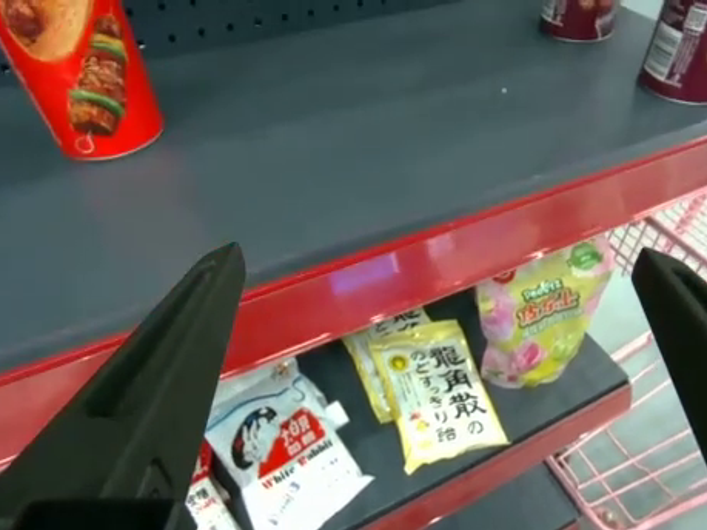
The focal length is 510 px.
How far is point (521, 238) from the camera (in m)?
0.297
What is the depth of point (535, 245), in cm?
30.4
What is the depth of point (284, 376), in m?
0.624
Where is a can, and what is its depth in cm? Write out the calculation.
Location: (63, 37)
Opposite edges: (28, 92), (130, 31)
Size in pixels = √((130 - 28)² + (92 - 31)²) = 119 px
True size ≈ 6.8 cm
Distance from the camera = focal length · true size / size in pixels = 510 · 6.8 / 119 = 29.1 cm
